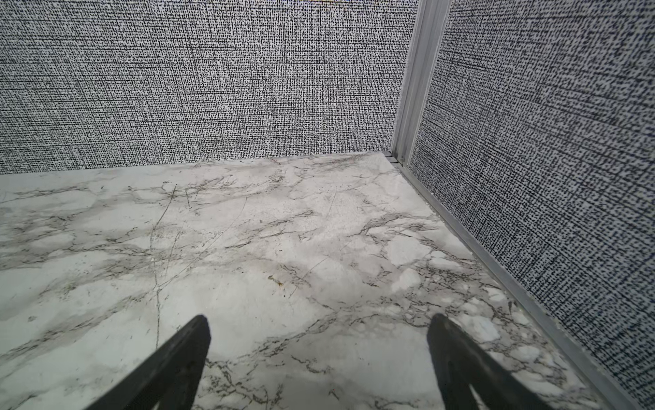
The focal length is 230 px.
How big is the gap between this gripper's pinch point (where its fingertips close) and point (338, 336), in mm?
121

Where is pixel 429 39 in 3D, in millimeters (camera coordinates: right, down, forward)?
(200, -269, 414)

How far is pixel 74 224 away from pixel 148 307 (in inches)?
7.78

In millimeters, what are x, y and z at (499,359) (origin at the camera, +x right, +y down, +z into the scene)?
(147, 123, 187)

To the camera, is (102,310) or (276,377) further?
(102,310)

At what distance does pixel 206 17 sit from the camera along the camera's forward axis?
0.361 m

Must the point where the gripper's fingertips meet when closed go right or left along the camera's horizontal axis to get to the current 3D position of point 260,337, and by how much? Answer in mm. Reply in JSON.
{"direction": "left", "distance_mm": 52}

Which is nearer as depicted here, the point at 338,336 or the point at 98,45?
the point at 338,336

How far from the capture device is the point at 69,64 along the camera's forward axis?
13.99 inches

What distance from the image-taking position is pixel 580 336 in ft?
0.795

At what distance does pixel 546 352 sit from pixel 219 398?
10.44 inches

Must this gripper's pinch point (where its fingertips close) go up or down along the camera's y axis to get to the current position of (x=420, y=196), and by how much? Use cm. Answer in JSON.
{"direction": "up", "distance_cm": 5.4}

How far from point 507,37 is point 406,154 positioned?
24.3 centimetres

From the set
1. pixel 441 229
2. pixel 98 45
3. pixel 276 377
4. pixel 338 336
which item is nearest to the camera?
pixel 276 377

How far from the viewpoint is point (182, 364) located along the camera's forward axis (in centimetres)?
7.9

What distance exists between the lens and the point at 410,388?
0.561 ft

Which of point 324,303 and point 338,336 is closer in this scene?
point 338,336

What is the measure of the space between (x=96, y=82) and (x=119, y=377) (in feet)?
1.376

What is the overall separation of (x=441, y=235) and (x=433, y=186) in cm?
18.6

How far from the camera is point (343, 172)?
41.9cm

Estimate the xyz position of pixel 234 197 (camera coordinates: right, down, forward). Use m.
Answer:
(-0.133, -0.002, 0.356)

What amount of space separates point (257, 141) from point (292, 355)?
0.372 m

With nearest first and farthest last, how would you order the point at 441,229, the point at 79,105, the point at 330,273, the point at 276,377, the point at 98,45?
the point at 276,377
the point at 330,273
the point at 441,229
the point at 98,45
the point at 79,105

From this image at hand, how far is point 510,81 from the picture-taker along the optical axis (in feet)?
0.972

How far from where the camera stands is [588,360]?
20.3 cm

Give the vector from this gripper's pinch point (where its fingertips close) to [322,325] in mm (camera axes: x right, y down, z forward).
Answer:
(2, 55, 111)

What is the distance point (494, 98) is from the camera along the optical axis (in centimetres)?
31.8
